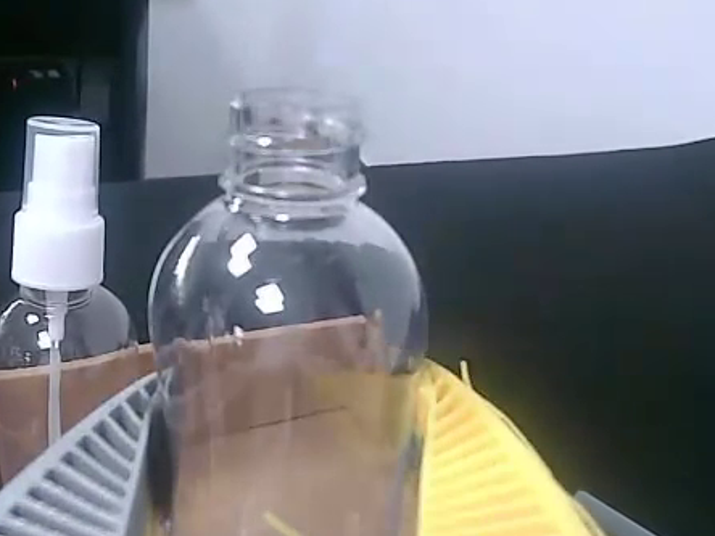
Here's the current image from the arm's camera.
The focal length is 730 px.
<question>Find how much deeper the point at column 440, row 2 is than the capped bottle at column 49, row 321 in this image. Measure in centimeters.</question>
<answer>Around 88.1 cm.</answer>
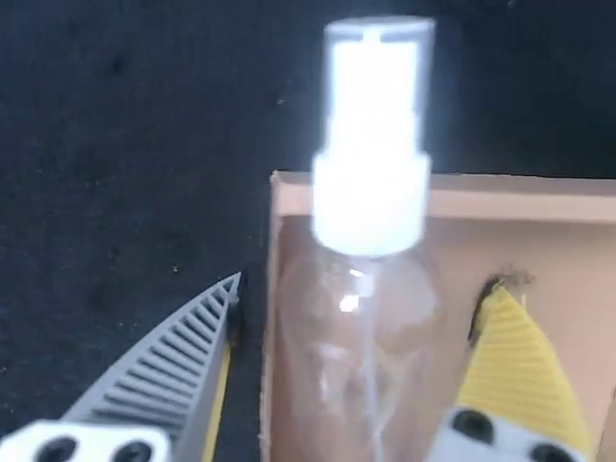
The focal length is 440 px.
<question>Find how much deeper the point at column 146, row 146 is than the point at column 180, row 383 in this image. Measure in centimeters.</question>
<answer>Around 5.6 cm.</answer>
